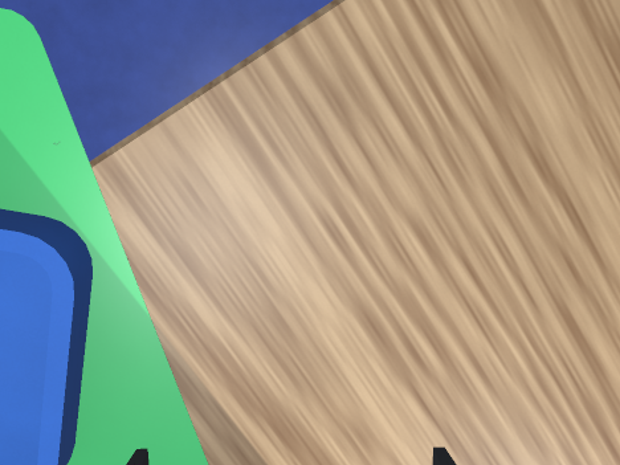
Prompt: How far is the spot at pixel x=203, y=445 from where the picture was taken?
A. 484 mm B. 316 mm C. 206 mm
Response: C.

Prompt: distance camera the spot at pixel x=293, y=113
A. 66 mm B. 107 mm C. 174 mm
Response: C.

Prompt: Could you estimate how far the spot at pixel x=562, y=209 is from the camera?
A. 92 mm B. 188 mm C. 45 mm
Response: B.

